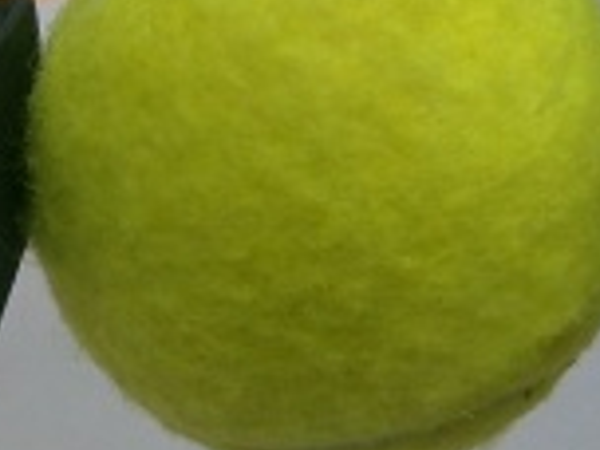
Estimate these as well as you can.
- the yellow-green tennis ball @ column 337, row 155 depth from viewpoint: 2.3 in
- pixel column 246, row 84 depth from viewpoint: 2.4 in
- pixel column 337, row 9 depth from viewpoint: 2.4 in
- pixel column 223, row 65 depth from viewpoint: 2.4 in
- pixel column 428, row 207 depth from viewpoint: 2.4 in
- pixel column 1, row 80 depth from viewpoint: 3.4 in
